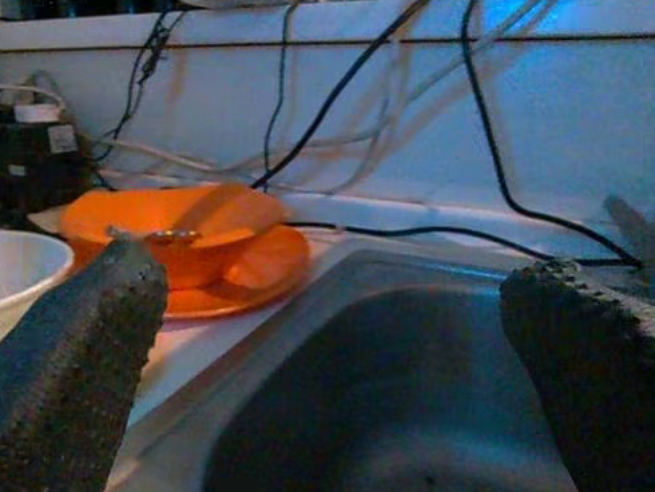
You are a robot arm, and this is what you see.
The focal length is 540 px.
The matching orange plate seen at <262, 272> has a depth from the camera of 17.4 inches.
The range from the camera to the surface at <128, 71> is 25.4 inches.
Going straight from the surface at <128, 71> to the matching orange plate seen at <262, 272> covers 14.4 inches.
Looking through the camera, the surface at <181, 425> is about 10.6 inches away.
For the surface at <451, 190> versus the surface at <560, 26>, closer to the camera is the surface at <560, 26>.
